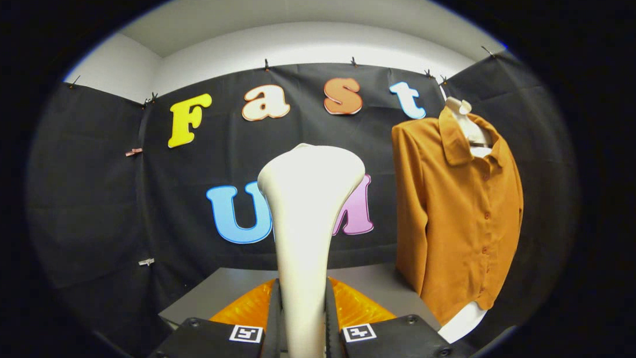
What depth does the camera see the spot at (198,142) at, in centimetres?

82.8 cm.

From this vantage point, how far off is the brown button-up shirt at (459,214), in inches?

12.1 in.

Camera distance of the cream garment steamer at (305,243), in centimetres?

11.4 cm.

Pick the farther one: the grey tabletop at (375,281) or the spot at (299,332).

The grey tabletop at (375,281).

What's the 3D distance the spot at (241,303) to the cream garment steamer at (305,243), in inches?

2.4 in.

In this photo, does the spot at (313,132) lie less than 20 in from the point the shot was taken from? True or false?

False.

